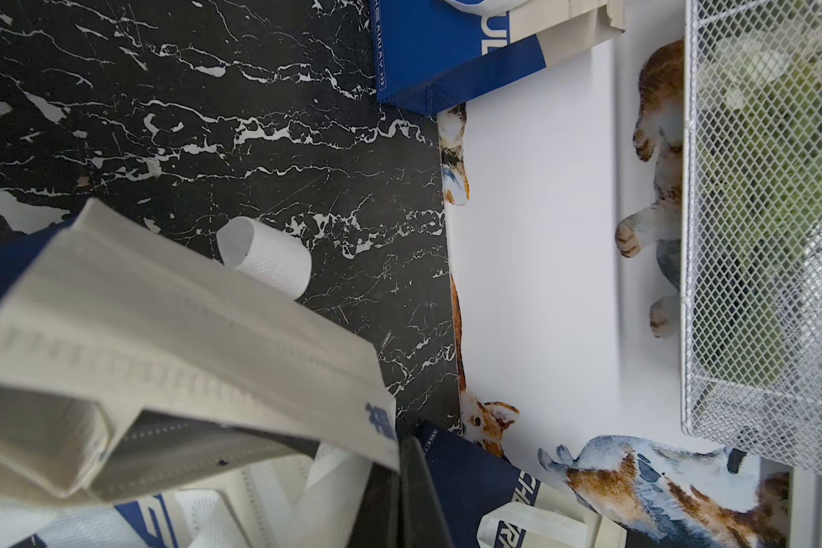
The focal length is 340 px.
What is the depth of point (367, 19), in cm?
44.9
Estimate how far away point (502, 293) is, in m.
0.559
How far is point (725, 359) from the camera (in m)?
0.283
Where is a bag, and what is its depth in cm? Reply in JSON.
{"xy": [483, 16], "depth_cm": 34.9}
